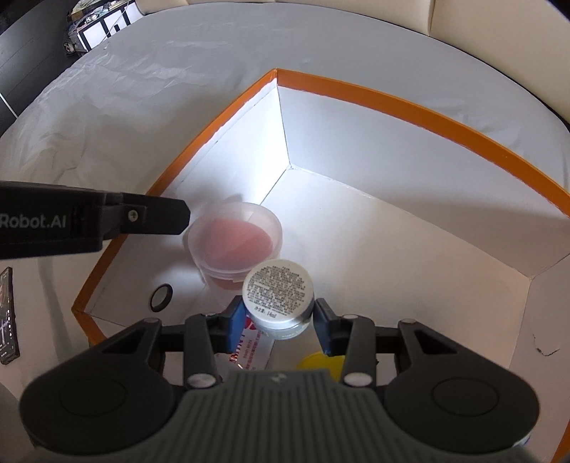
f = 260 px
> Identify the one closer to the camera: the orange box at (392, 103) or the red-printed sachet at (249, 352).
orange box
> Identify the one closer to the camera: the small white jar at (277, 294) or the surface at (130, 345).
surface at (130, 345)
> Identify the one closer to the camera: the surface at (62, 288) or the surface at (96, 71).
surface at (62, 288)
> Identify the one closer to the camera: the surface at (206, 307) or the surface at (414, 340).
surface at (414, 340)
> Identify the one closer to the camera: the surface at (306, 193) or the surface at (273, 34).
surface at (306, 193)
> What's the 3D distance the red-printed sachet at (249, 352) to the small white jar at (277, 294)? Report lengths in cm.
8.3
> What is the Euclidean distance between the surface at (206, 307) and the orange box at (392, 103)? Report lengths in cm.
19.6
